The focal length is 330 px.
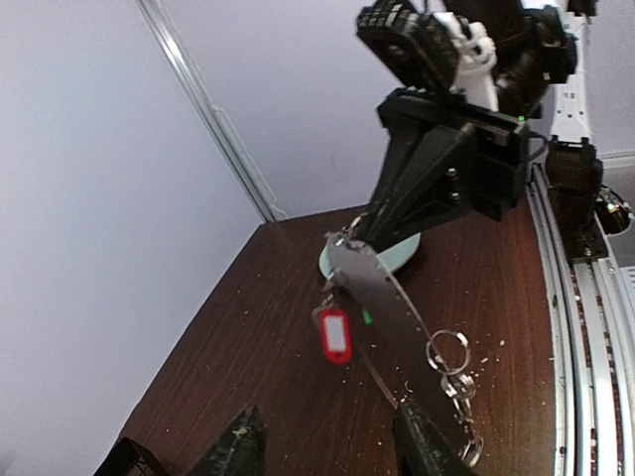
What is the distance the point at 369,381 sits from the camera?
16.45 inches

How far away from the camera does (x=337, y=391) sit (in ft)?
1.40

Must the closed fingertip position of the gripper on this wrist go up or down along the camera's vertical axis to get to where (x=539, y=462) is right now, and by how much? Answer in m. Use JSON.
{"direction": "down", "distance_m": 0.164}

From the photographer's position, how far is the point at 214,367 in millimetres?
561

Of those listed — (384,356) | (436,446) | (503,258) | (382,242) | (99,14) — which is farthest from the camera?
(99,14)

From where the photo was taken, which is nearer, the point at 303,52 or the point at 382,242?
the point at 382,242

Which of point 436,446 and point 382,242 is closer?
point 436,446

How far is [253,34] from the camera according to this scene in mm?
638

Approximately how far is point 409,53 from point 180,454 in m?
0.58

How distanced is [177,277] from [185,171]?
26.0 centimetres

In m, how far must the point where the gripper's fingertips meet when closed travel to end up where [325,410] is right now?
0.35

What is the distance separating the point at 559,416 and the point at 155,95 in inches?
37.73

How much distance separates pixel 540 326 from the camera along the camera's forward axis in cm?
36.0

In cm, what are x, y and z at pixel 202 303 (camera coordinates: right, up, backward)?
(-29.7, -13.4, -75.3)

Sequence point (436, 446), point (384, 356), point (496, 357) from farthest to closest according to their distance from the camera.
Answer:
point (384, 356) > point (496, 357) > point (436, 446)

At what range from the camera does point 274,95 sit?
736 mm

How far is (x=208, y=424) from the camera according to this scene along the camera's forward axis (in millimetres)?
457

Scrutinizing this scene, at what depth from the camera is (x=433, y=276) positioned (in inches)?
20.37

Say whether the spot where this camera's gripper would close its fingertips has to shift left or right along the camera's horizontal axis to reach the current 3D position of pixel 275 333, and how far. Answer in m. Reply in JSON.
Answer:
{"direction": "left", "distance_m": 0.092}

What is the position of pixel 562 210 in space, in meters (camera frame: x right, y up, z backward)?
(0.371, 0.059, -0.436)

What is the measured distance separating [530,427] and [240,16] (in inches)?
35.12

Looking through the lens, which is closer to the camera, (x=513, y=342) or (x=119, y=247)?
(x=513, y=342)

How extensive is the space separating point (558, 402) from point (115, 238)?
2.524 ft

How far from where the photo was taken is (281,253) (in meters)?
0.78

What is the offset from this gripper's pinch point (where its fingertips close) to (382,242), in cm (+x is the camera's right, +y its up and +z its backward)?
(3.0, 5.5, -9.0)

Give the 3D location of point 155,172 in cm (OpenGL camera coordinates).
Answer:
(-39.2, 17.3, -68.0)

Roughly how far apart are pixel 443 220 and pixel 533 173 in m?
0.56
